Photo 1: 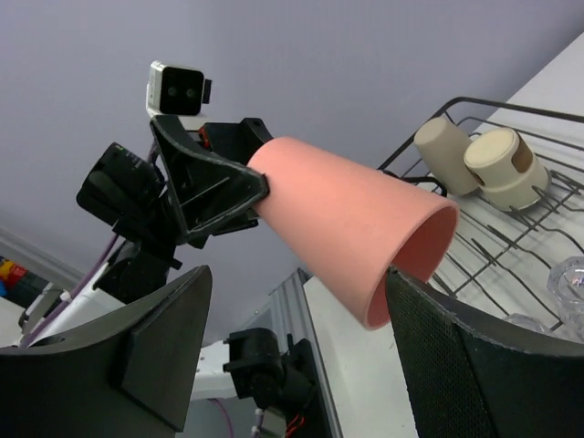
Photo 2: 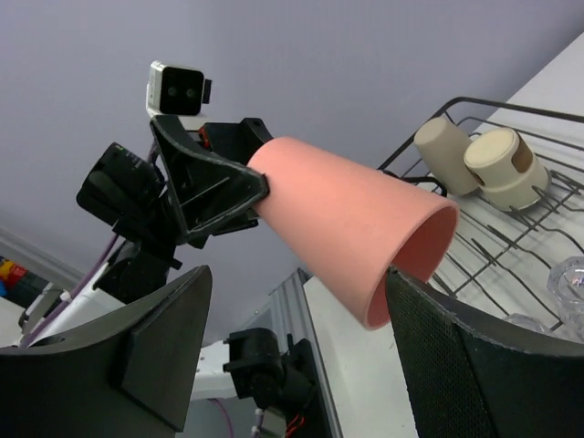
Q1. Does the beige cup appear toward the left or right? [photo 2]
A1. right

